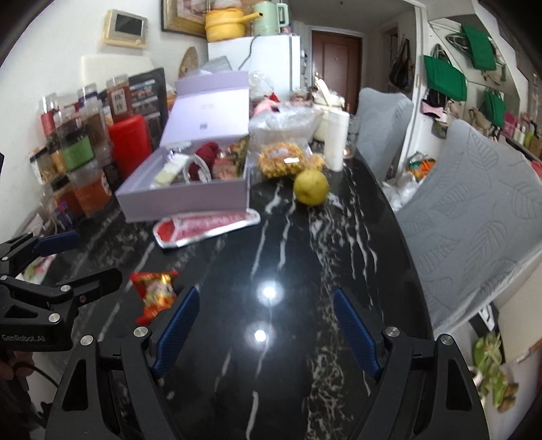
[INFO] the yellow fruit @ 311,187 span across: 5.3 cm
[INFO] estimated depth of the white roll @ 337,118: 35.4 cm
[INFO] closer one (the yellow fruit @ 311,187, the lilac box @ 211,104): The yellow fruit
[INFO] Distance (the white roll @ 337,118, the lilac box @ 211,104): 33.7 cm
